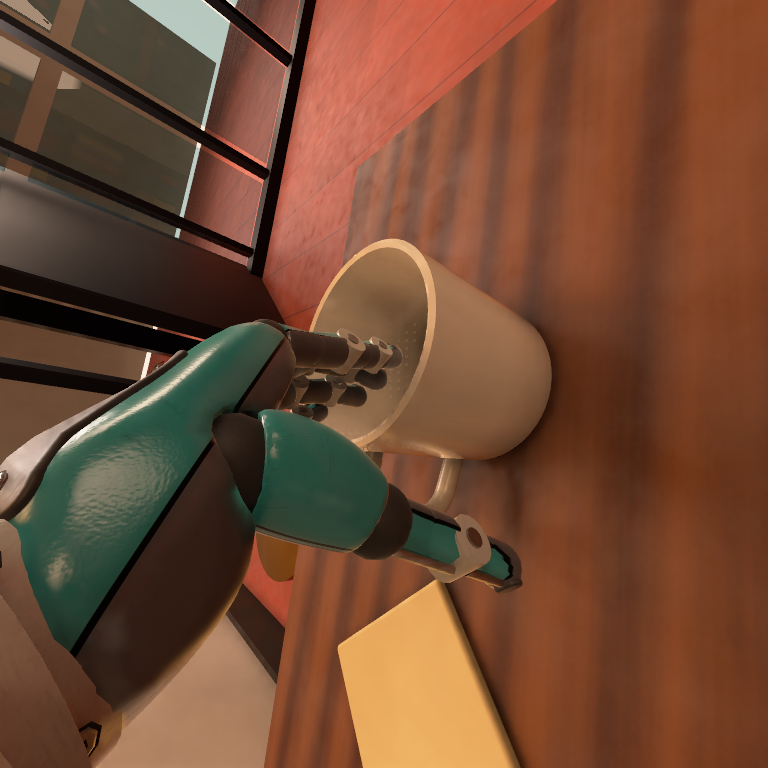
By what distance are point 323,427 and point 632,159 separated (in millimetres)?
227

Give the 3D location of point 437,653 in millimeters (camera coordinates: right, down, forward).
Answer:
(31, 155, 211)

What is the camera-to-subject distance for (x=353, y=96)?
1.61 m

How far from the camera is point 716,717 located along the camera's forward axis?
0.426 feet

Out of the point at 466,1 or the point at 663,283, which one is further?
the point at 466,1

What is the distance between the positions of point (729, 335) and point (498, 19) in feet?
4.24

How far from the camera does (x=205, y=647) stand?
3.460 ft

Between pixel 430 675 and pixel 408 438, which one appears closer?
pixel 408 438

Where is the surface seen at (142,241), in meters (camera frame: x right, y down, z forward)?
(-1.048, -0.618, 1.589)

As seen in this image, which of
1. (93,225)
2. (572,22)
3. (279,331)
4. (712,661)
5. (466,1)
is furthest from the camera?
(93,225)

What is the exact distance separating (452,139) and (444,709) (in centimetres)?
39.8

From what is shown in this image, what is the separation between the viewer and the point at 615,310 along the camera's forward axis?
183 millimetres

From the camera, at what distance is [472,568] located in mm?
78

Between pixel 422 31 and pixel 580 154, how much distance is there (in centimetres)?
152.9

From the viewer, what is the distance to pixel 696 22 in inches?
7.14

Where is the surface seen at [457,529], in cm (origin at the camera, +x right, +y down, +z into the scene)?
(1.6, 3.1, 7.9)

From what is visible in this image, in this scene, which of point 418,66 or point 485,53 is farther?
point 418,66

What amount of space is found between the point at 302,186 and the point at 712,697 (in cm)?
213.8

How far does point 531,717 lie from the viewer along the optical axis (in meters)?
0.17

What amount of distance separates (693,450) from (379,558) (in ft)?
0.49

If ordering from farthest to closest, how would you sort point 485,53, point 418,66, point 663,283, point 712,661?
1. point 418,66
2. point 485,53
3. point 663,283
4. point 712,661

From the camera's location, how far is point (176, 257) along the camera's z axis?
164.1cm

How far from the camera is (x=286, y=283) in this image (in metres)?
1.77
